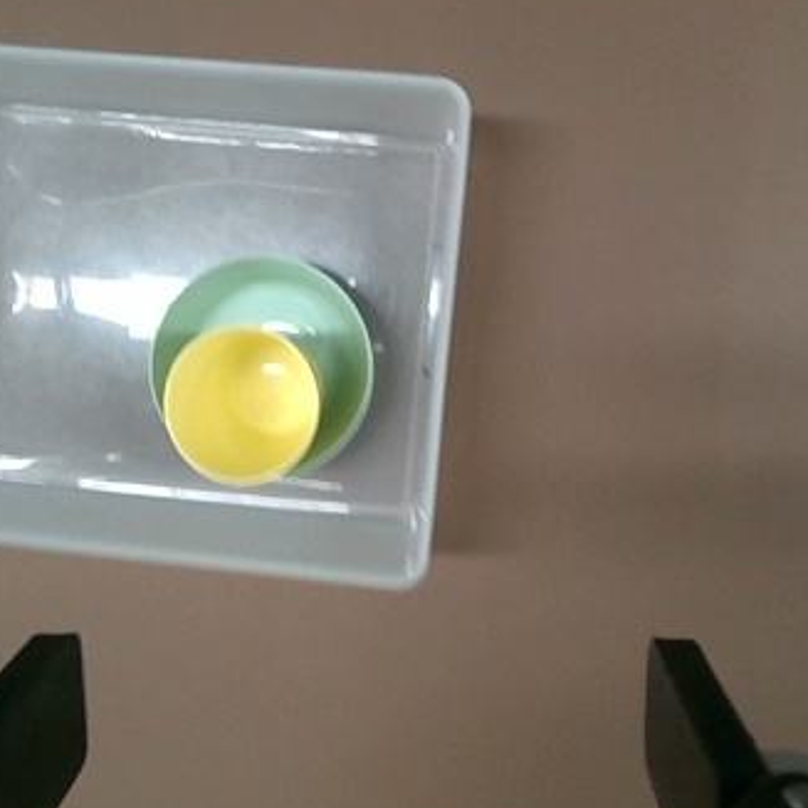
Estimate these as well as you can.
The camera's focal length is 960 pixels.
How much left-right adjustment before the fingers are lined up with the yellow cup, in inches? 3.2 inches to the left.
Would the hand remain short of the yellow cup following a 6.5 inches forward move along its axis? Yes.
